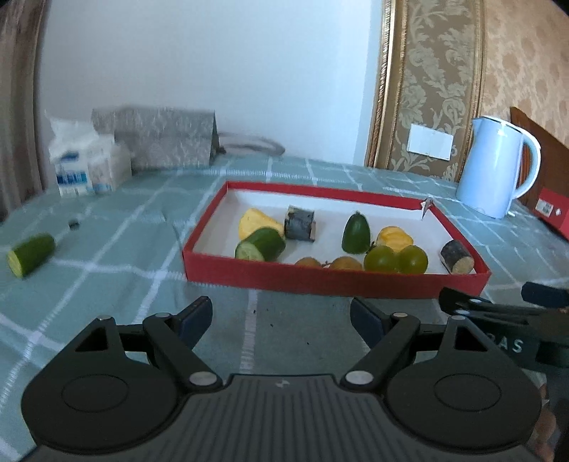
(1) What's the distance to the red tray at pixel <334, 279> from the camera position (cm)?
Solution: 22.1 centimetres
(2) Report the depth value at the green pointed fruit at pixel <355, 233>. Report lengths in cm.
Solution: 28.7 centimetres
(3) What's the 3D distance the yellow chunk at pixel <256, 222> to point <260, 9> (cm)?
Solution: 73.4 centimetres
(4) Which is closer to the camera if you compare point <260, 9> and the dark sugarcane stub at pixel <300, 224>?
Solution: the dark sugarcane stub at pixel <300, 224>
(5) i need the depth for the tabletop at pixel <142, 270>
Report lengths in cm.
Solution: 23.5 centimetres
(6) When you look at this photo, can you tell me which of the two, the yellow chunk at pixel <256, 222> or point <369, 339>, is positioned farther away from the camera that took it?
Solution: the yellow chunk at pixel <256, 222>
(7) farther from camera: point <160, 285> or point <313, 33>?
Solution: point <313, 33>
